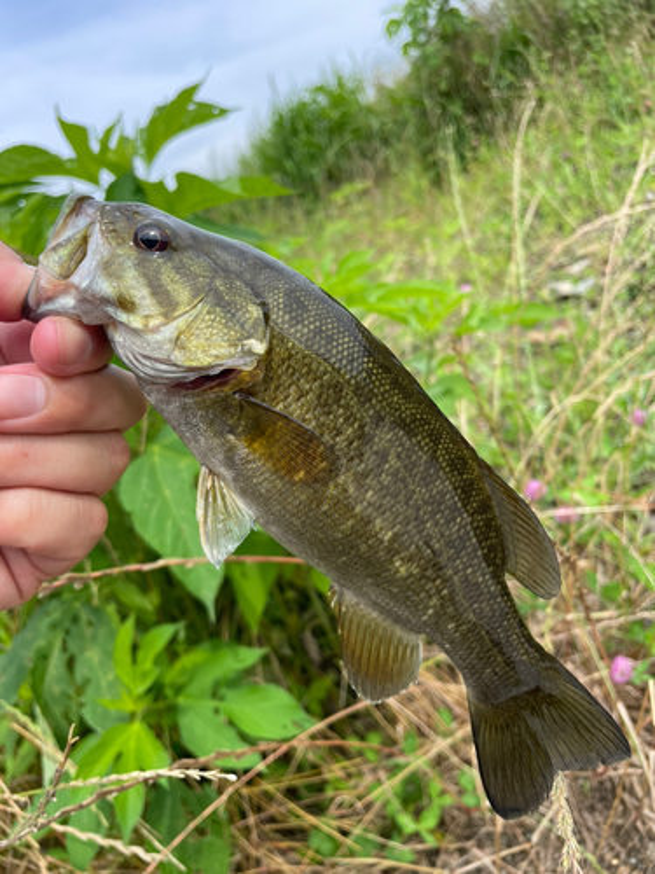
- greater camera distance (the green leaf near [170, 511], point [28, 483]): the green leaf near [170, 511]
- farther from viewpoint point [65, 707] vs point [144, 308]: point [65, 707]
- distance from the green leaf near [170, 511] to point [112, 457]: 2.3 inches
